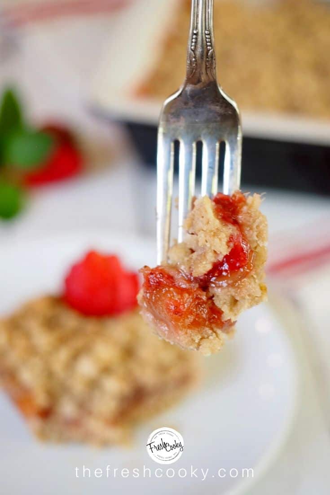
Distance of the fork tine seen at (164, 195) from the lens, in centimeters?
The depth is 29.8 cm.

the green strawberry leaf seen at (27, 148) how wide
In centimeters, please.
2.2 cm

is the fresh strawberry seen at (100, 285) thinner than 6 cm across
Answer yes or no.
yes

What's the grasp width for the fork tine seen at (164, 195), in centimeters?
I'd put it at 0.4 cm.

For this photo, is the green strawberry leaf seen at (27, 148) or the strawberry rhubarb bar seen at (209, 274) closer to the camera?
The closer one is the strawberry rhubarb bar.

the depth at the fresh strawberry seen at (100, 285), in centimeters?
39.0 cm, roughly.

